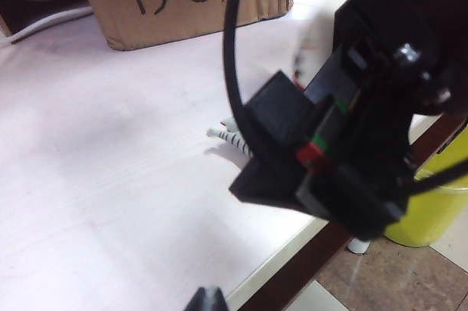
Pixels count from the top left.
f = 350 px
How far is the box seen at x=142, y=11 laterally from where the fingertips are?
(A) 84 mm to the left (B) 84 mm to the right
(A)
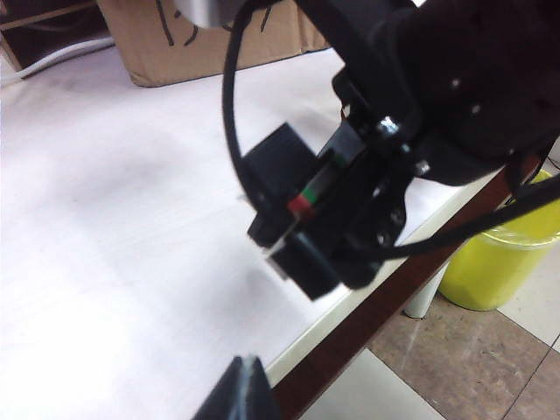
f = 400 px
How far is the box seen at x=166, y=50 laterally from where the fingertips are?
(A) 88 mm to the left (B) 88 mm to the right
(A)
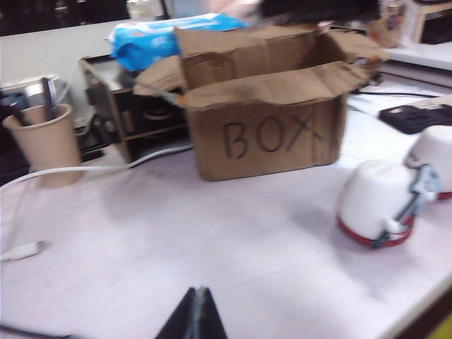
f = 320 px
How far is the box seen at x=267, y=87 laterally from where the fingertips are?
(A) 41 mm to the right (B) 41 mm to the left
(A)
